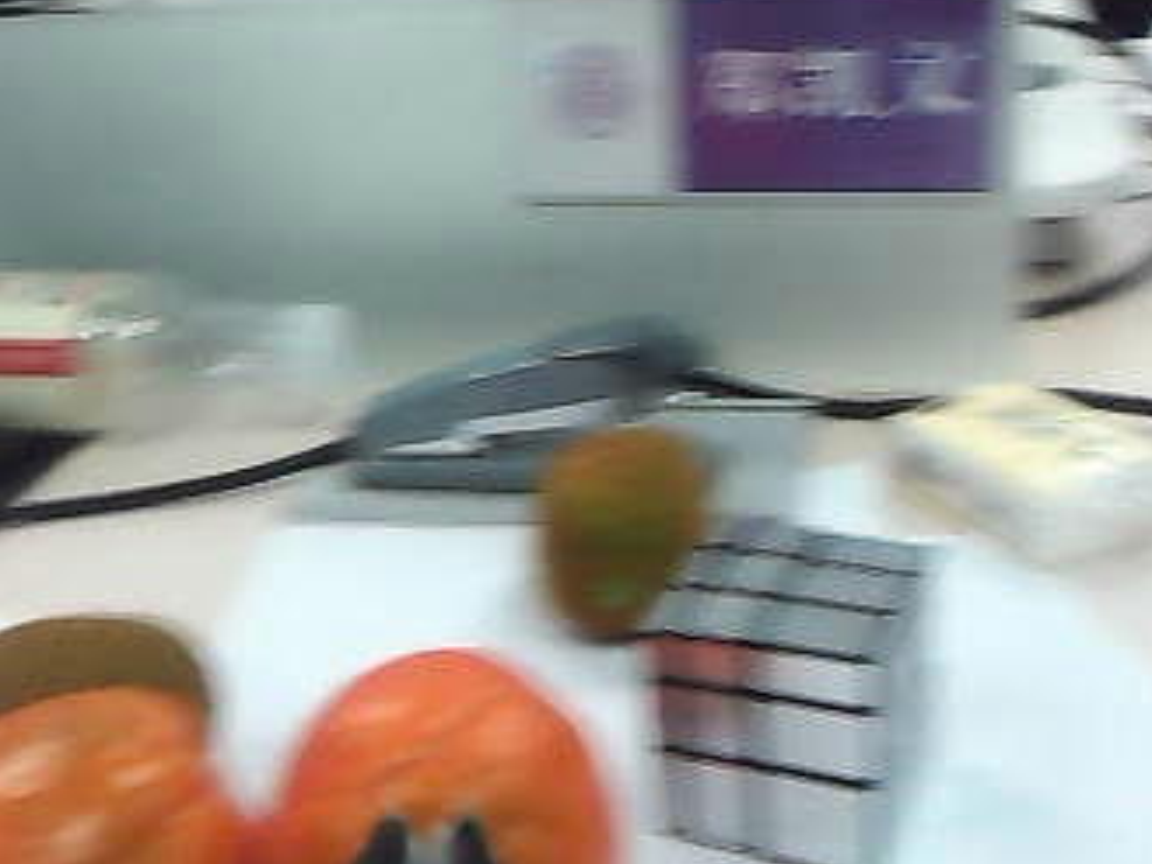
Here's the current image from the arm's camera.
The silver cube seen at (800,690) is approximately 0.073 m in width.
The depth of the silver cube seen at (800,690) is 0.364 m.
